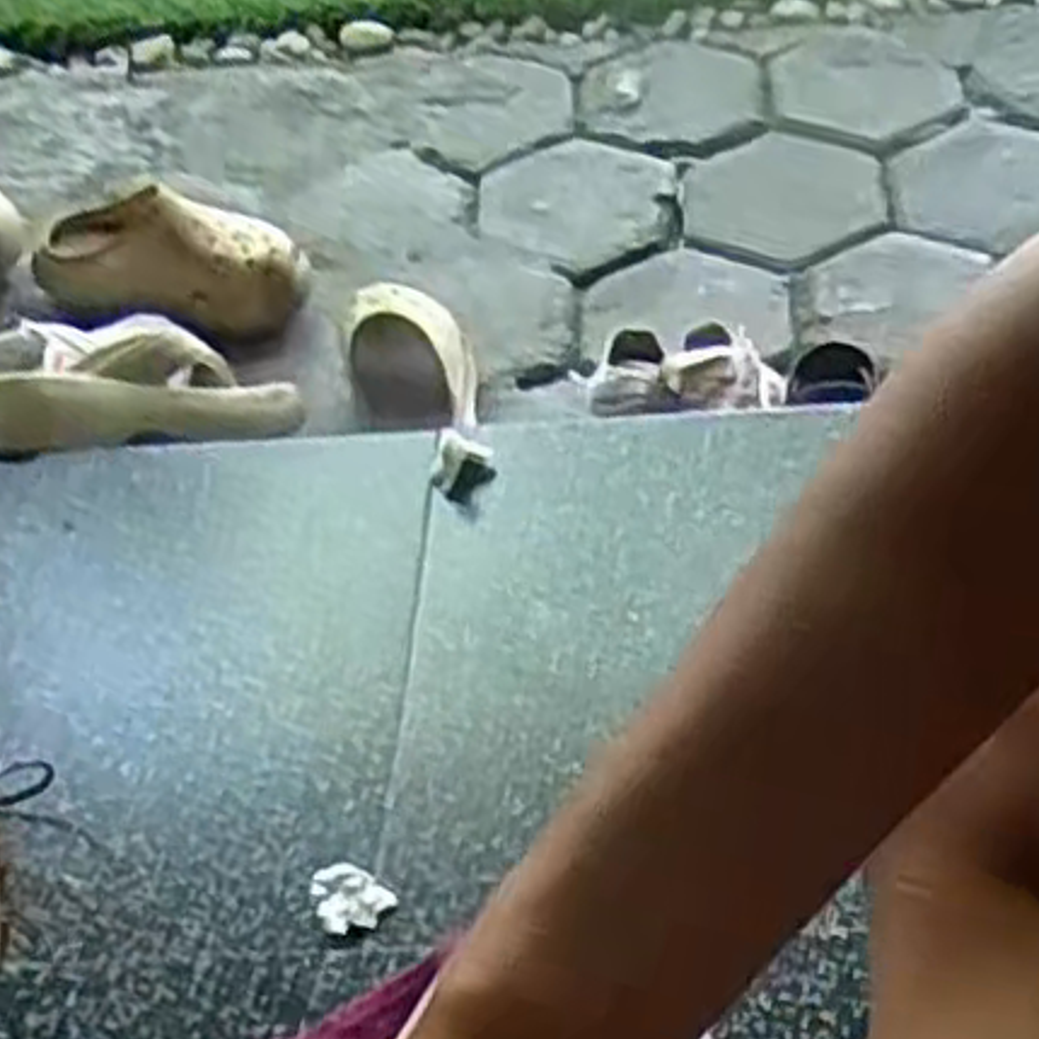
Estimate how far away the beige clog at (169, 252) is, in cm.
134.8
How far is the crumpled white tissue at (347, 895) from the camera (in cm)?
82.0
